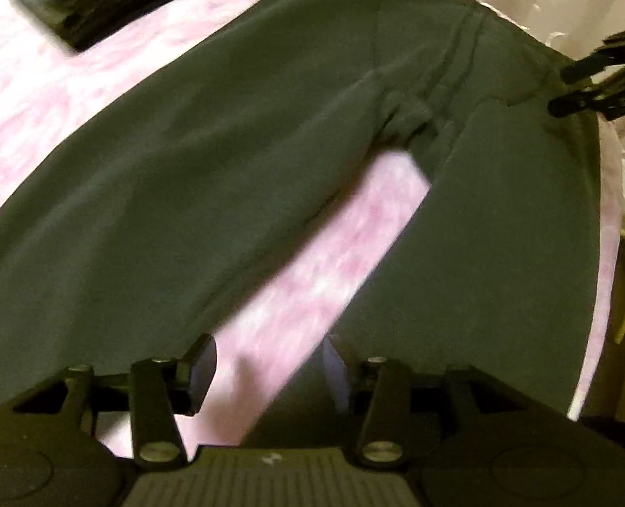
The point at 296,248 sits 22.4 cm from the camera.
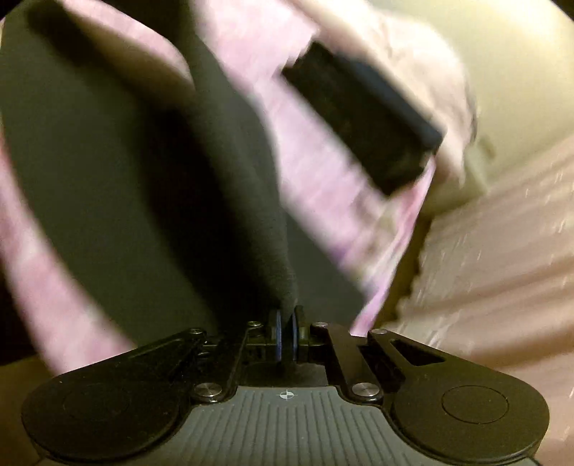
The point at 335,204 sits 38.7 cm from the camera.
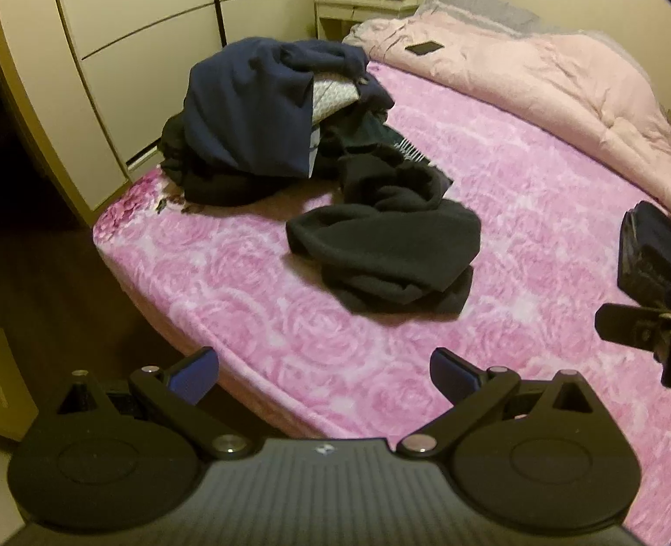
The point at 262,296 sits 47.8 cm from the camera.
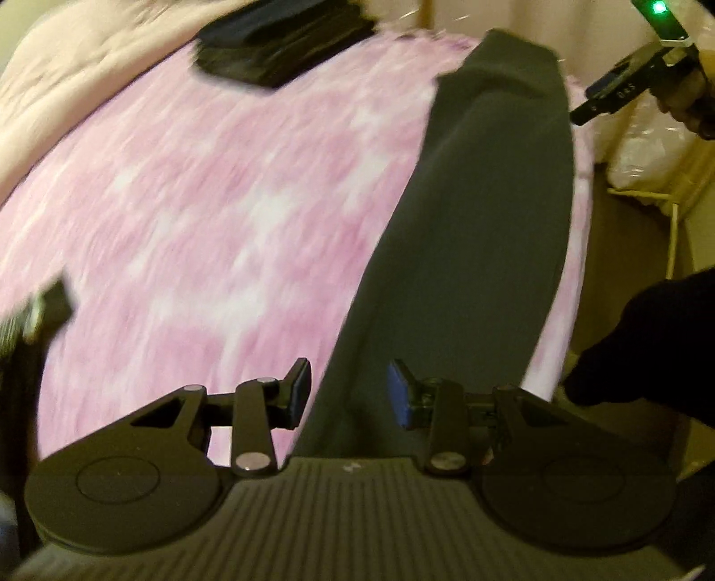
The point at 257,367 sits 26.6 cm from the camera.
